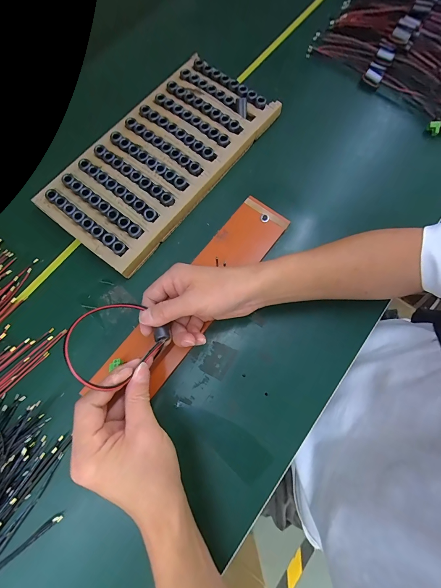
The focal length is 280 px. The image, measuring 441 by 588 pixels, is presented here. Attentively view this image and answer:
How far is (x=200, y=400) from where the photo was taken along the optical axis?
341 millimetres

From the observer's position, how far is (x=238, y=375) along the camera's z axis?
1.152 ft

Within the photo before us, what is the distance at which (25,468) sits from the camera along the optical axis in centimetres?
31.3

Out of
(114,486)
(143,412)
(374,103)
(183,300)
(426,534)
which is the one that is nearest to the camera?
(426,534)

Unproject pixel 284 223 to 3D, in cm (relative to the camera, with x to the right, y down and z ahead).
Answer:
(9.1, -10.0, 39.7)

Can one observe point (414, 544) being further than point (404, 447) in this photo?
No

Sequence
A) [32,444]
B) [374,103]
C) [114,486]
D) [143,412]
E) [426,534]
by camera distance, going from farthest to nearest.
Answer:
[374,103]
[32,444]
[143,412]
[114,486]
[426,534]

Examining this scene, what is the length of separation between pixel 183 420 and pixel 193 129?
40.4 cm

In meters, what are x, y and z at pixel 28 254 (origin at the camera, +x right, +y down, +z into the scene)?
(-0.268, -0.055, 0.391)

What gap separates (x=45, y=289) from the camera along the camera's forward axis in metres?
0.380

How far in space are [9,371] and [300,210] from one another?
0.457m

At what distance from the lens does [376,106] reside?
47.9 centimetres

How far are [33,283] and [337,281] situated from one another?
0.392 meters

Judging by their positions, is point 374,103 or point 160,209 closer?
point 160,209

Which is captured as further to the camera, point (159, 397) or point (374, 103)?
point (374, 103)

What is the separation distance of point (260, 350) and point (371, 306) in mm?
149

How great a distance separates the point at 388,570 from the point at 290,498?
10.67 inches

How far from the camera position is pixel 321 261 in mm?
315

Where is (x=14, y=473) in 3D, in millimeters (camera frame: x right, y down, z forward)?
(-228, 199, 309)

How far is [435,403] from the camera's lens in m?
0.240

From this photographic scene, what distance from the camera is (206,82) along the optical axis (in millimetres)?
441

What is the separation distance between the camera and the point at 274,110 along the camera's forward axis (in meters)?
0.442

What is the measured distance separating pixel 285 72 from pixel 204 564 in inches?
27.32
